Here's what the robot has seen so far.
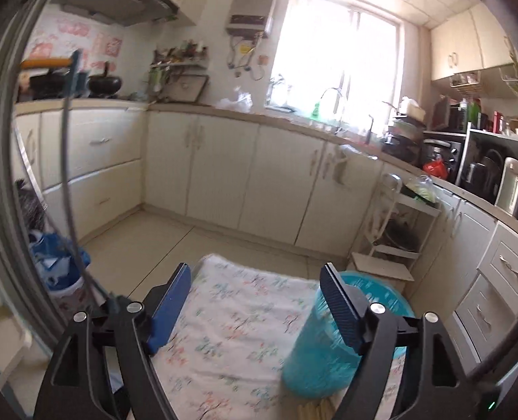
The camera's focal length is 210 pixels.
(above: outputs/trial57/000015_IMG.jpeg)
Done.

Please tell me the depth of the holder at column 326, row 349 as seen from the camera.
I'd estimate 16 cm.
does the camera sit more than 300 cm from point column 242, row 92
No.
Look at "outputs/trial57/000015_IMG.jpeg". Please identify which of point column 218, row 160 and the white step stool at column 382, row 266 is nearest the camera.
The closer one is the white step stool at column 382, row 266.
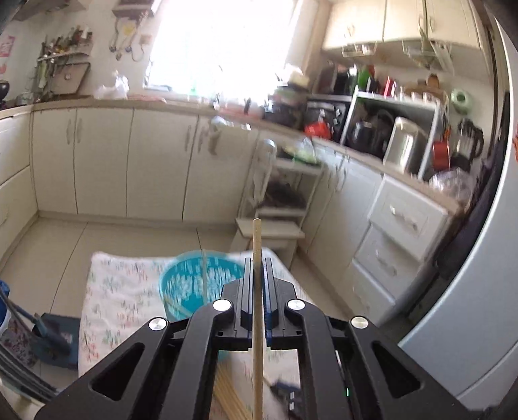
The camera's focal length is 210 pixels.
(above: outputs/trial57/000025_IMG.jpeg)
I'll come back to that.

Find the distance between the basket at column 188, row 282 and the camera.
Approximately 27 cm.
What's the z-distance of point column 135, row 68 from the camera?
Looks like 112 cm.
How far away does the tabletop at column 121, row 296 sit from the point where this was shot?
Somewhere near 33 cm.
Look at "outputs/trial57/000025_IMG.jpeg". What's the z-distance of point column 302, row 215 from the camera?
I'd estimate 135 cm.
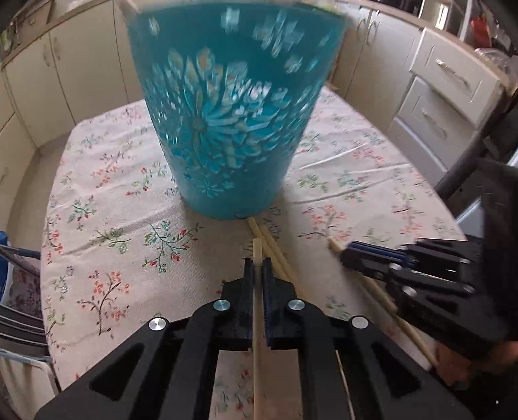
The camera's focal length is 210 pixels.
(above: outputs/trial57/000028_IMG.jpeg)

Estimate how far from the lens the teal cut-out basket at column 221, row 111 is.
The camera is 9 cm from the teal cut-out basket at column 221, row 111.
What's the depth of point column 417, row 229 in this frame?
20 cm from the camera.
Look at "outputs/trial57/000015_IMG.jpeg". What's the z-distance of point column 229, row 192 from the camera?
It's 126 cm away.
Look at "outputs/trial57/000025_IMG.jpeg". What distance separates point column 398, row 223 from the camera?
Maybe 72 cm.
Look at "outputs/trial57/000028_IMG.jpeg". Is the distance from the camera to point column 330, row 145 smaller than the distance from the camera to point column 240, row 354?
No.
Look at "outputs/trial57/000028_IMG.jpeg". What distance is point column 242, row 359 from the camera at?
About 12 cm.
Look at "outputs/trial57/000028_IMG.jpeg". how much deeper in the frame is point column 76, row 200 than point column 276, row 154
Estimated 4 cm.
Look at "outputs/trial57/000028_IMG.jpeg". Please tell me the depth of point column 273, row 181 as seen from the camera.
I'd estimate 15 cm.
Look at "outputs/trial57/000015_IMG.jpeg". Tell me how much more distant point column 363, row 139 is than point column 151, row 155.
Roughly 25 cm farther from the camera.
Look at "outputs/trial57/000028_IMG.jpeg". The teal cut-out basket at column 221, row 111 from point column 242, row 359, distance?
Approximately 15 cm.
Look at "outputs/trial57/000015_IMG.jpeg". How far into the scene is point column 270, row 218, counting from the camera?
It's roughly 127 cm from the lens.
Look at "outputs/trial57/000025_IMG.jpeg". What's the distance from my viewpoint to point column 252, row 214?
The depth is 134 cm.
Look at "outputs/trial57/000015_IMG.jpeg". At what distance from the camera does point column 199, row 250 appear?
It's about 119 cm away.
